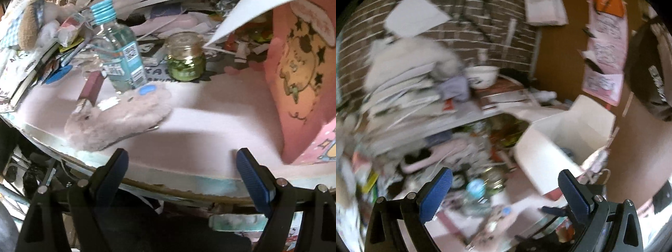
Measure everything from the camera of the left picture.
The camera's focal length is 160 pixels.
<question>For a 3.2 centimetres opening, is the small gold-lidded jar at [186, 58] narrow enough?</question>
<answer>No.</answer>
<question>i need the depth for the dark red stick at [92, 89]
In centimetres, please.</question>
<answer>18.0 centimetres.</answer>
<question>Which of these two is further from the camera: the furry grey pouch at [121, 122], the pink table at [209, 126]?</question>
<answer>The pink table.</answer>
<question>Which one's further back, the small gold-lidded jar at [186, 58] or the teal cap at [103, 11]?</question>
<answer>The small gold-lidded jar.</answer>
